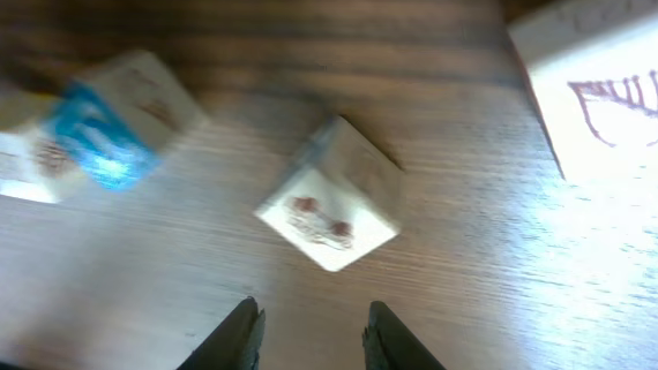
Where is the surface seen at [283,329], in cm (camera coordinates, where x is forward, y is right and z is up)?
(20.5, -2.5, -7.9)

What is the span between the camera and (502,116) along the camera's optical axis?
0.111 m

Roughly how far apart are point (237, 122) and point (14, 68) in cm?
9.9

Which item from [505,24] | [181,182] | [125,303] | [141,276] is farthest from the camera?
[125,303]

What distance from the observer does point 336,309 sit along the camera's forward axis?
0.599ft

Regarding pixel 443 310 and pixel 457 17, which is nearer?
pixel 457 17

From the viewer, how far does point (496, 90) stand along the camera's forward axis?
0.107 meters

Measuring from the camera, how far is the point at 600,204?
0.392 ft

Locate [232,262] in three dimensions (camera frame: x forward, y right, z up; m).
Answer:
(0.181, -0.047, -0.038)

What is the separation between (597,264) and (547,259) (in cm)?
1.5

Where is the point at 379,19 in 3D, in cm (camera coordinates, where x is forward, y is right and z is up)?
(10.3, 1.4, 4.6)

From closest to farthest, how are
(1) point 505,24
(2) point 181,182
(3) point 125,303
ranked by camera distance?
1. (1) point 505,24
2. (2) point 181,182
3. (3) point 125,303

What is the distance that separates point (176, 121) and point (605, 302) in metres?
0.168

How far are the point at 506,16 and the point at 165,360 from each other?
29.6 cm

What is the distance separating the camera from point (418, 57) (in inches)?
4.20

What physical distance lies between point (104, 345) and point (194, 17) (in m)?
0.281

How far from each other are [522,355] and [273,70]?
0.527ft

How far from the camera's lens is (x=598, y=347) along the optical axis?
15.5cm

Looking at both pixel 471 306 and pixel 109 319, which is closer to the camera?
pixel 471 306

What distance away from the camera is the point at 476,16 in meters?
0.098

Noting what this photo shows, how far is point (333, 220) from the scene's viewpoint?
0.100 metres

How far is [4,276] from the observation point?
10.20 inches
